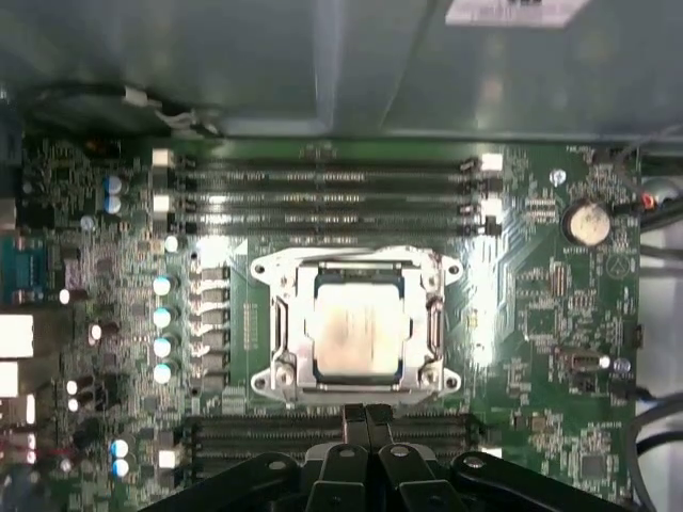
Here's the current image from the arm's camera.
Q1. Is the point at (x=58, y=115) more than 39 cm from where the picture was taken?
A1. no

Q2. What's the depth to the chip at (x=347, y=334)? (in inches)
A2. 7.9 in

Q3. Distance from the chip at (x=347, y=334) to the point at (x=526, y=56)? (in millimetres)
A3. 132 mm

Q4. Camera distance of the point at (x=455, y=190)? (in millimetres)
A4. 204 mm

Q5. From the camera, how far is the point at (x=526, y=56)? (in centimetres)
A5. 12.2 cm

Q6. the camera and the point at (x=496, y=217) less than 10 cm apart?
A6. no

